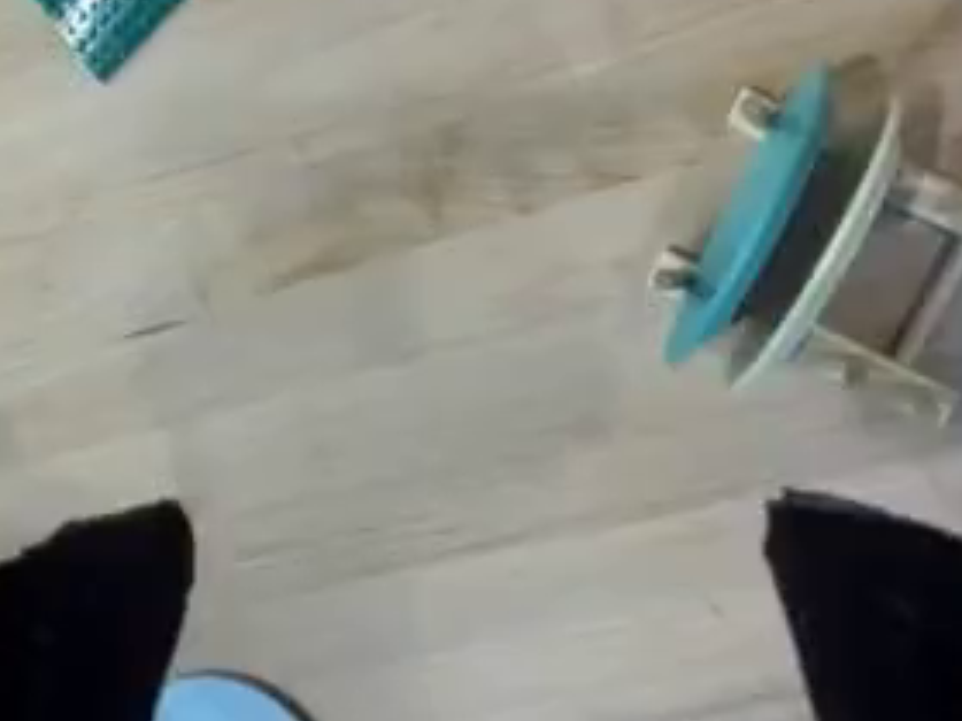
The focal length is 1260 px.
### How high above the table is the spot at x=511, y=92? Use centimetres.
0.0 cm

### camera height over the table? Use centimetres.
51.8 cm

